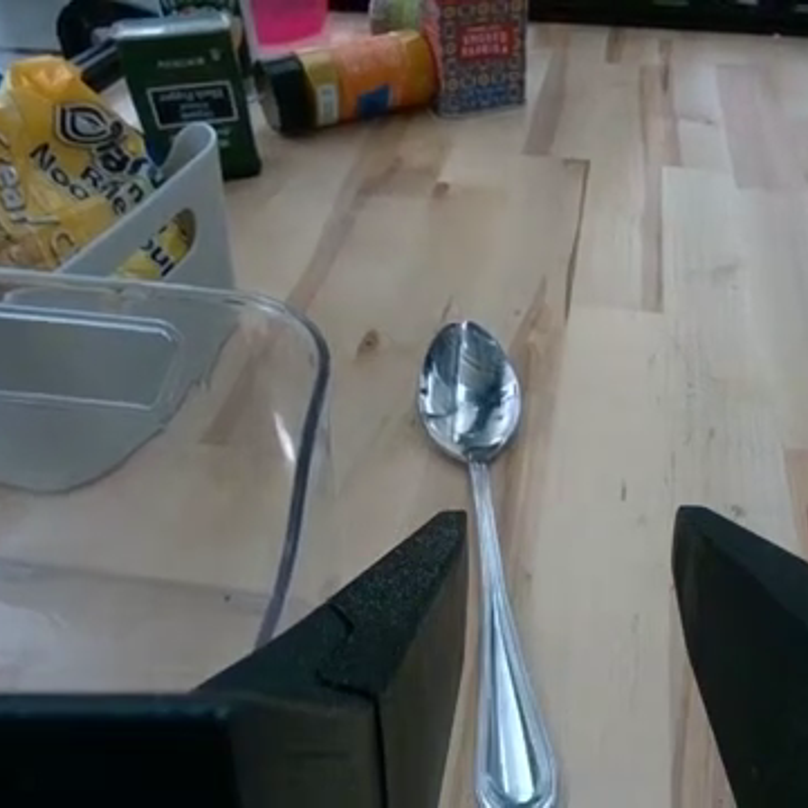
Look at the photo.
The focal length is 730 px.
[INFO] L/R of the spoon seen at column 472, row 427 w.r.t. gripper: Left
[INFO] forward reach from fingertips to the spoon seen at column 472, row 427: 15 cm
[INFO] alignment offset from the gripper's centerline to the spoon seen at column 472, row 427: 2 cm to the left, 4 cm down
